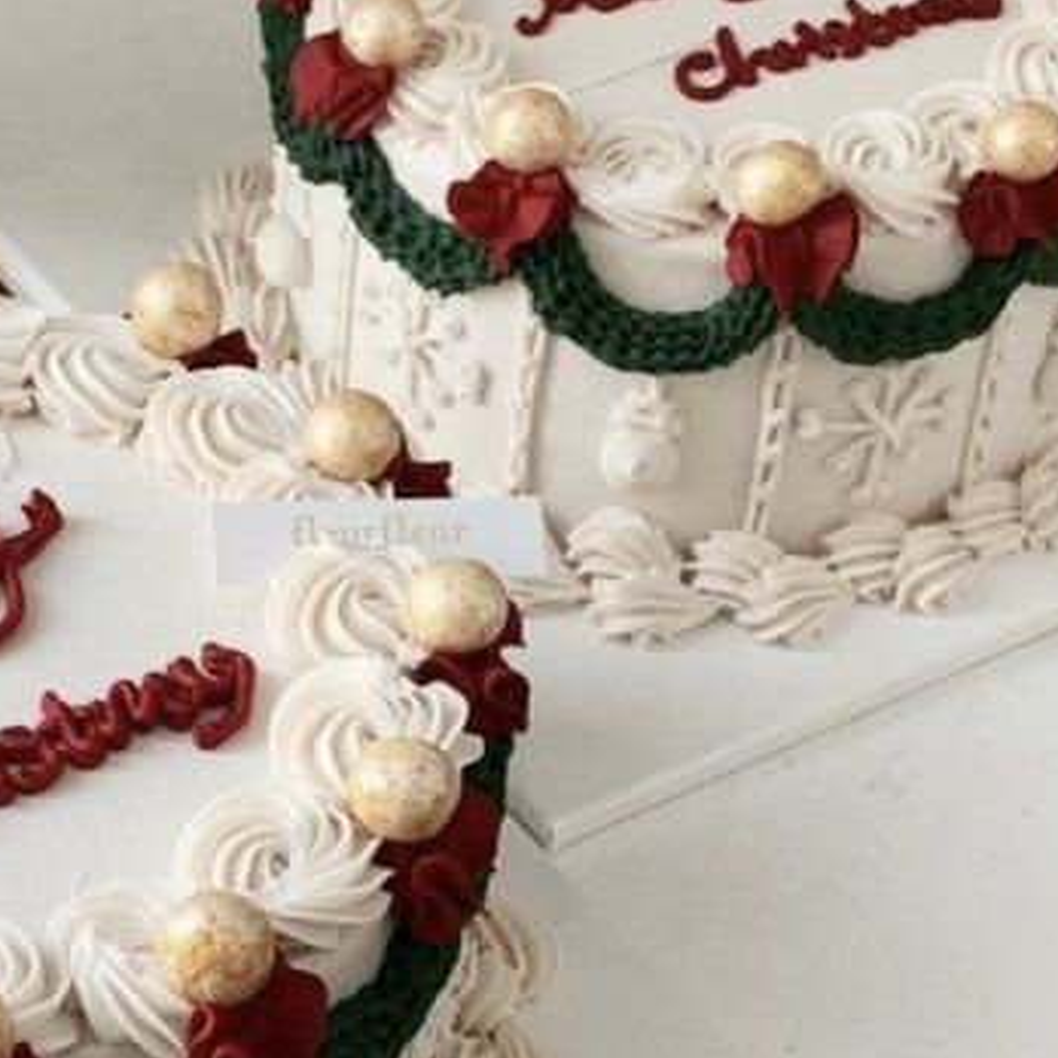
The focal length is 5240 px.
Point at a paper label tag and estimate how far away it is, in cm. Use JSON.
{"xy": [376, 529], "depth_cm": 76.3}
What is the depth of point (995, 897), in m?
0.833
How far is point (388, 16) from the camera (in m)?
0.851
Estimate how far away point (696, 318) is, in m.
0.833
